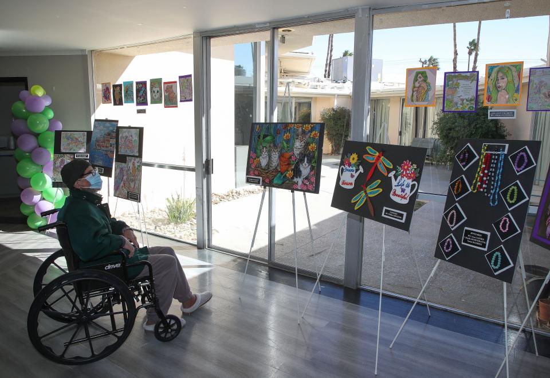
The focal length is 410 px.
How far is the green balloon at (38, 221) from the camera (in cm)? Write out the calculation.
Edge pixels: (26, 220), (47, 220)
Physical span ≈ 28.7 cm
Span in the image = 47 - 26 = 21 px
Distance from the camera = focal length · physical span / span in the image = 410 · 28.7 / 21 = 560.3 cm
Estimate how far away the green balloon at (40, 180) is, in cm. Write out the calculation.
Edge pixels: (29, 182), (51, 182)
Physical span ≈ 29.4 cm
Span in the image = 51 - 29 = 22 px
Distance from the camera = focal length · physical span / span in the image = 410 · 29.4 / 22 = 547.9 cm
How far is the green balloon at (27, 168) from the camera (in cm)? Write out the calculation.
Edge pixels: (16, 168), (42, 168)
Physical span ≈ 35.0 cm
Span in the image = 42 - 16 = 26 px
Distance from the camera = focal length · physical span / span in the image = 410 · 35.0 / 26 = 551.9 cm
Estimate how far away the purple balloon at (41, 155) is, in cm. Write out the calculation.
Edge pixels: (30, 156), (51, 156)
Physical span ≈ 27.6 cm
Span in the image = 51 - 30 = 21 px
Distance from the camera = focal length · physical span / span in the image = 410 · 27.6 / 21 = 538.9 cm
